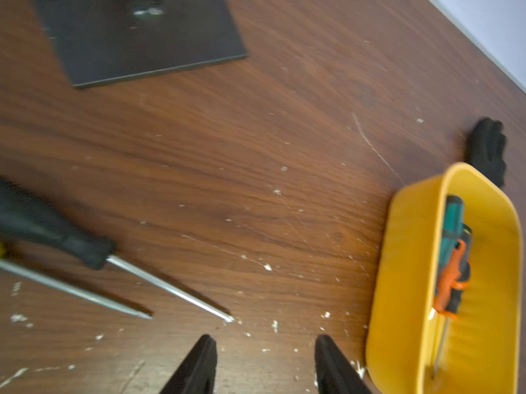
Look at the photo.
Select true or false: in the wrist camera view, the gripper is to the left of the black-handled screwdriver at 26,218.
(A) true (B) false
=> B
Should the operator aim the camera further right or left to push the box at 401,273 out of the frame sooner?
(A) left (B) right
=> A
